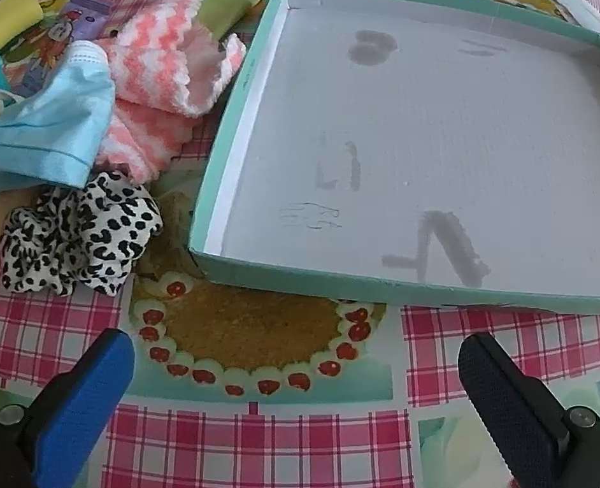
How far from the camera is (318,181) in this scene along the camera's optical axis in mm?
189

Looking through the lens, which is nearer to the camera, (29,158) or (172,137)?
(29,158)

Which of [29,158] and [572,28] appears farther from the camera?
[572,28]

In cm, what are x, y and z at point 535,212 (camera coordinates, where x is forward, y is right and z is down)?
(17.9, 12.4, -1.5)

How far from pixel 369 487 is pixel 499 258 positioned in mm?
117

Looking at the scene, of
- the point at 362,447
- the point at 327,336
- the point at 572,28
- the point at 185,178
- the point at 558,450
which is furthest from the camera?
the point at 572,28

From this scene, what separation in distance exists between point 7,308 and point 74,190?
0.08 m

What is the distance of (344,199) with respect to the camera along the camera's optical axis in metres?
0.18

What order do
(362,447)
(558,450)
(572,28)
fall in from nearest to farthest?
(558,450) < (362,447) < (572,28)

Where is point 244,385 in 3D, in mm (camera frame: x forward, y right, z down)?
(148, -22, 56)

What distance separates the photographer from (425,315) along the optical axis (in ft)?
0.53

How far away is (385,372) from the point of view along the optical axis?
150 millimetres

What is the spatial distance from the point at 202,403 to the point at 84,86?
0.499 ft

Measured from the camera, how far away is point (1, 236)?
15.4 cm

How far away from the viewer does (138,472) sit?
0.13m

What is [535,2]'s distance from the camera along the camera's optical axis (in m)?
0.30

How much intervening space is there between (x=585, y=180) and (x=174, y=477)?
26.0 cm

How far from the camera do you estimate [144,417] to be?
0.14 metres

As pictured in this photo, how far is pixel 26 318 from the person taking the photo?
0.16m

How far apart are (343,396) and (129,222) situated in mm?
107

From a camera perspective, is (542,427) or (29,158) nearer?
(542,427)

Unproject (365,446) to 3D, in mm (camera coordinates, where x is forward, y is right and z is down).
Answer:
(136, 26, 79)

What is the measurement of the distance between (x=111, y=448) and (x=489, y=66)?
0.31 metres
